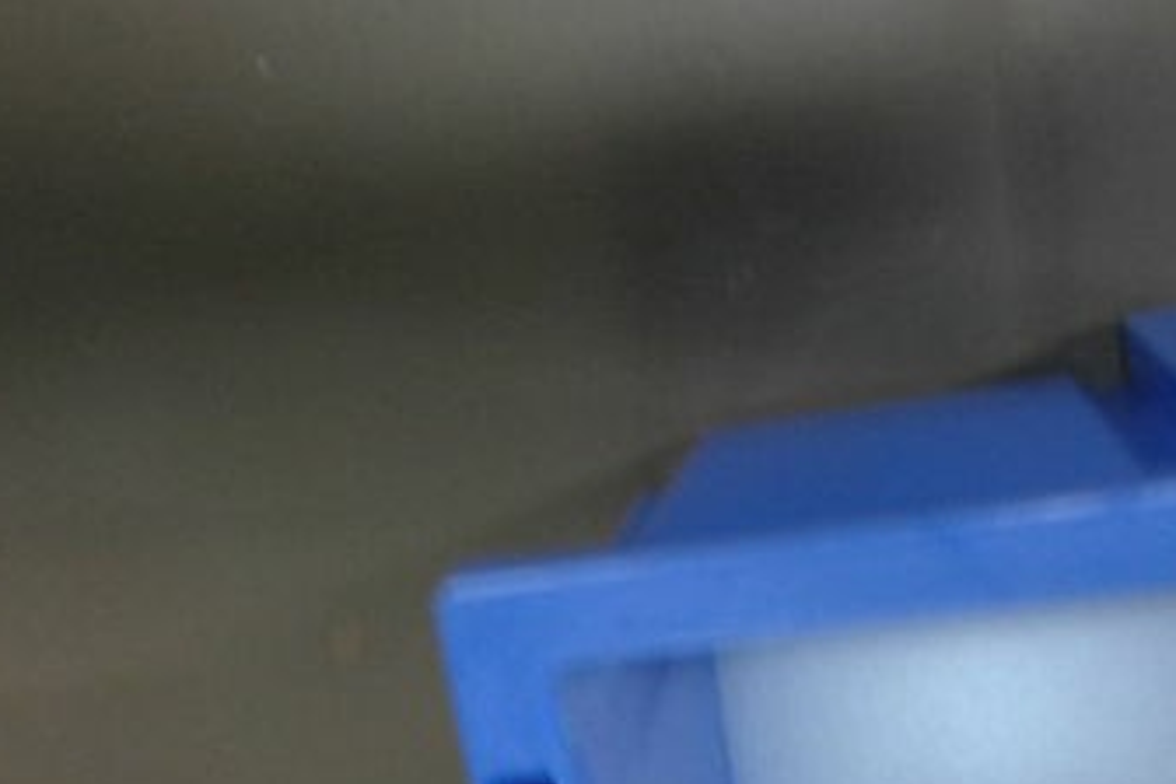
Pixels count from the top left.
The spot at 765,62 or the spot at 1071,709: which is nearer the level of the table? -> spot at 765,62
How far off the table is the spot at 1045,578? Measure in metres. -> 0.134
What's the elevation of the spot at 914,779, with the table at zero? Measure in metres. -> 0.024
